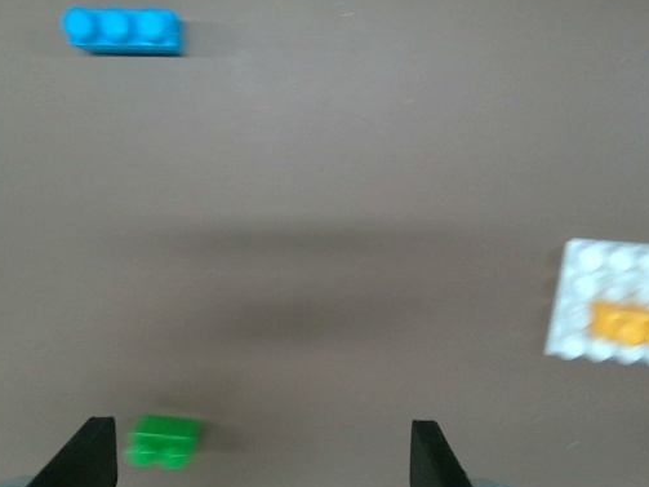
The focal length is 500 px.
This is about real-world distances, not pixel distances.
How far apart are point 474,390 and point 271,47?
1.403 feet

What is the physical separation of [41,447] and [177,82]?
443mm

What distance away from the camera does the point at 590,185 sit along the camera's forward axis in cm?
52.9

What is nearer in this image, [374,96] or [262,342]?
[374,96]

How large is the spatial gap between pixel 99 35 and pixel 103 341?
1.031 ft

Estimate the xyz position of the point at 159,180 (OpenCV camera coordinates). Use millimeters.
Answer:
(-169, -65, 503)

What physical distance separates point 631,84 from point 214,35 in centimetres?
41.4

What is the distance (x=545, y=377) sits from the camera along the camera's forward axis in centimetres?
57.3

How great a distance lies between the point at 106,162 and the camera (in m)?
0.496

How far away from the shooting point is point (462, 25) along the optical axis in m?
0.488

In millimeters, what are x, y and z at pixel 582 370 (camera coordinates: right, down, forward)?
(289, 142, 574)

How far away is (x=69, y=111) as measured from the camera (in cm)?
48.4

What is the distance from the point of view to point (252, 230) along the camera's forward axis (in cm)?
51.9

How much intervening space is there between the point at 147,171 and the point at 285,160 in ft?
0.464

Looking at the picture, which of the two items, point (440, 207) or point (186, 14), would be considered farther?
point (440, 207)

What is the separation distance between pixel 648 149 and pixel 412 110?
24.6 cm

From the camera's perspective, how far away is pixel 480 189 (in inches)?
20.59

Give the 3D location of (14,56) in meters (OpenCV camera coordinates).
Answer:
(-0.304, -0.184, 0.470)

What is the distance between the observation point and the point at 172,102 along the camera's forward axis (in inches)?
19.22

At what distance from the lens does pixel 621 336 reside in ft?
1.740
